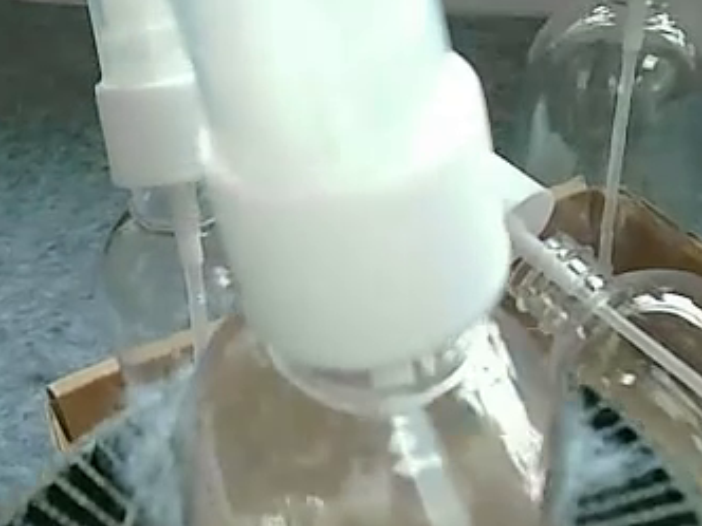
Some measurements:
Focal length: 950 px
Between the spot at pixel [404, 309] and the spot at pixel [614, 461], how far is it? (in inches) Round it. 1 inch
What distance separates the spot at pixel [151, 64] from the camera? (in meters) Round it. 0.15 meters
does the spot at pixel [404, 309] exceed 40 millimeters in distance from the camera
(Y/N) Y
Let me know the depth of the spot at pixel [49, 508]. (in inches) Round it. 4 inches
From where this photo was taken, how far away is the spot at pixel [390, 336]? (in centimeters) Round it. 9 centimeters
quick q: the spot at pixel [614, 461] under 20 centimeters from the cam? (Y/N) Y
